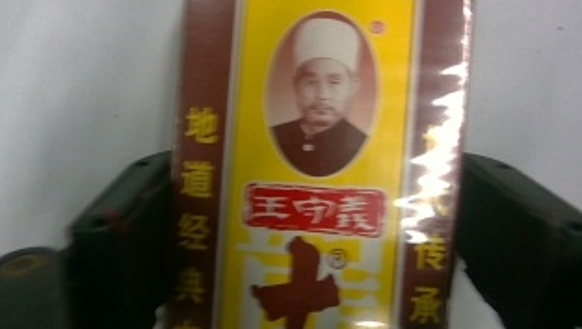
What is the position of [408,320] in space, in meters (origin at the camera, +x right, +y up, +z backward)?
(0.021, -0.029, -0.074)

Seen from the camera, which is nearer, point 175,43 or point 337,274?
point 337,274

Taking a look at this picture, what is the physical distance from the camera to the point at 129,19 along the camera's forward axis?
0.107 metres

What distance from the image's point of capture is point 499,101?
10.5cm

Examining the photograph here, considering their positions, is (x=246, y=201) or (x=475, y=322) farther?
(x=475, y=322)

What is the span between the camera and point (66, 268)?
59mm

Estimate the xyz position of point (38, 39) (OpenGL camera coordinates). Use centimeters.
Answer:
(-6.9, 3.4, -10.7)

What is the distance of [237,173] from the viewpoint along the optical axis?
7.5 centimetres

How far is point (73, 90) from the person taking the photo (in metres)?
0.106

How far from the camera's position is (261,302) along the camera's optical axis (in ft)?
0.245

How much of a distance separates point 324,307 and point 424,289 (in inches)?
0.73

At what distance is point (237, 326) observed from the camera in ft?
0.245

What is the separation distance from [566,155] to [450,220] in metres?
0.053

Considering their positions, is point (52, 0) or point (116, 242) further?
point (52, 0)

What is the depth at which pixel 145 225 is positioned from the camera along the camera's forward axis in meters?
0.068

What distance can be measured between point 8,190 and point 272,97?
0.082 metres

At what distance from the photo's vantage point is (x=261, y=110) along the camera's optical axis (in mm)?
75

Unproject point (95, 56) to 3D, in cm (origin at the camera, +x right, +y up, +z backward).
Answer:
(-5.2, 2.9, -10.7)

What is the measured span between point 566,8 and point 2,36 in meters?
0.149

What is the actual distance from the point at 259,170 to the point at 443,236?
3.6 centimetres

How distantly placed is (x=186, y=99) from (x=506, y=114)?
0.264 feet
